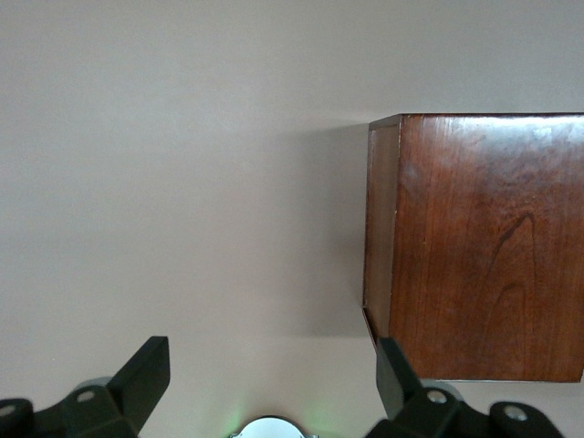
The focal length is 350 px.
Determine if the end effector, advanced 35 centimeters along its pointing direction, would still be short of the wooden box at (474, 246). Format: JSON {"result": false}
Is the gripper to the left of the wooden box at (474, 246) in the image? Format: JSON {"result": true}
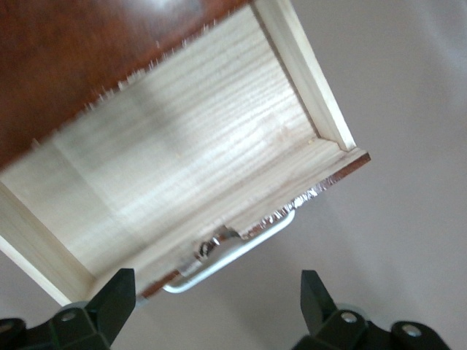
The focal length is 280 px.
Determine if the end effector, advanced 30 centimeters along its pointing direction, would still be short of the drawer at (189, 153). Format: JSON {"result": false}
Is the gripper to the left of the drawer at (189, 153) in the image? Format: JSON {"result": false}
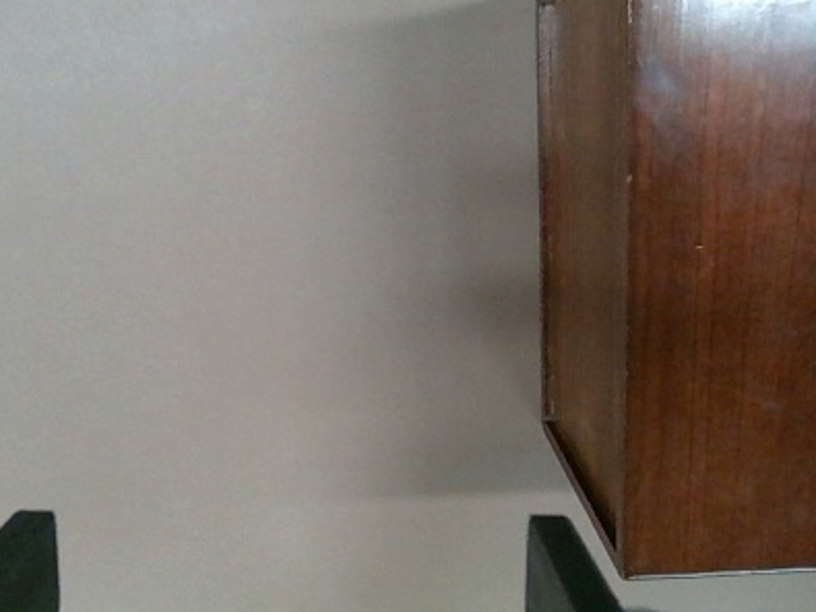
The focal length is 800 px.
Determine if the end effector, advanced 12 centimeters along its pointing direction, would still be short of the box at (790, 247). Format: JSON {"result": true}
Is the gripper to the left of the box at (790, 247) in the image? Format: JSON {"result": true}
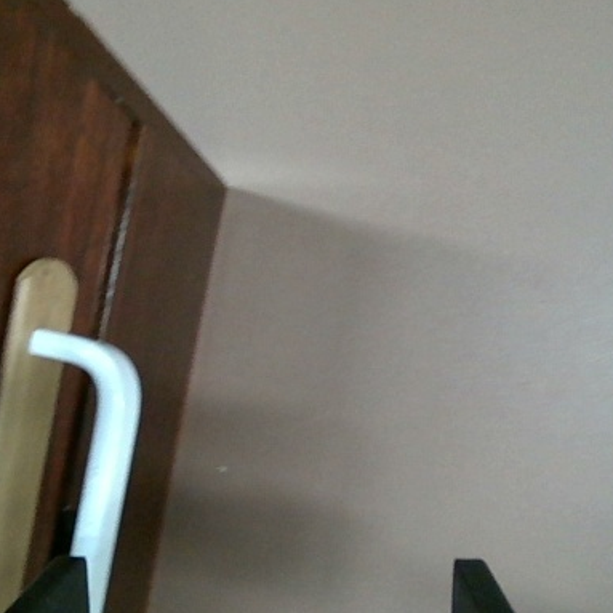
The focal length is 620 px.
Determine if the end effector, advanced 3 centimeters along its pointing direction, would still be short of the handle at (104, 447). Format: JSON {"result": false}
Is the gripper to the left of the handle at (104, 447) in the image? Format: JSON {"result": false}
